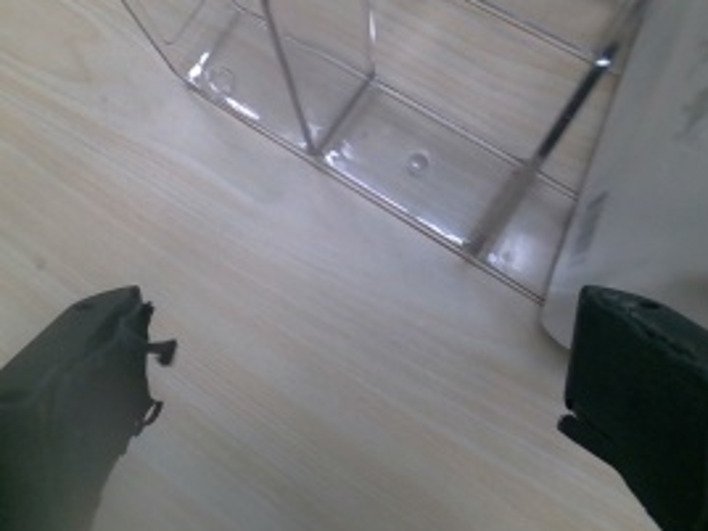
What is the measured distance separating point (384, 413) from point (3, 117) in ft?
0.773

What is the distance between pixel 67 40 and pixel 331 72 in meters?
0.137

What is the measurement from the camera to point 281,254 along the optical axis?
252 mm

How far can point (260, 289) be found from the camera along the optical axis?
0.250 metres

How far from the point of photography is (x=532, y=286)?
9.49 inches

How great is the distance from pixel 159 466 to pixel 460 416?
129mm

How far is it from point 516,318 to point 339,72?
134 millimetres

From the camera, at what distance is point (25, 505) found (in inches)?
2.47

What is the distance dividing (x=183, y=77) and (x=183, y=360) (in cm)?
13.4

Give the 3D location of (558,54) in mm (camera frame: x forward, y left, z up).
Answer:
(258, -87, 91)

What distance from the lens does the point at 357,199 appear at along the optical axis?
9.98 inches

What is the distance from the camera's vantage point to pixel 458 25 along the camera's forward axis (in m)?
0.264

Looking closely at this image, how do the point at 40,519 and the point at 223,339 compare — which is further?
the point at 223,339

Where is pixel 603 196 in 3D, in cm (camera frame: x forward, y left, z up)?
(21.4, -8.9, 2.4)

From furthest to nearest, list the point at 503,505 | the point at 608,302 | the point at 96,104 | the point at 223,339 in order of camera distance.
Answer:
the point at 96,104 > the point at 223,339 > the point at 503,505 > the point at 608,302

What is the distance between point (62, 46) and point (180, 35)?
6.3 cm

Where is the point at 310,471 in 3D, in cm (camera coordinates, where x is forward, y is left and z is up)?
(23.4, 1.8, -8.5)

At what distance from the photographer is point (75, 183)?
26.6 cm

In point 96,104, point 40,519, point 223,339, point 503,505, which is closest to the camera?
point 40,519

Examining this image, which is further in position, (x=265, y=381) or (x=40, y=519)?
(x=265, y=381)

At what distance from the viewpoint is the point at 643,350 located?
0.081 metres

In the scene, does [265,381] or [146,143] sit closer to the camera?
[265,381]

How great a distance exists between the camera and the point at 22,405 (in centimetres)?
6.1
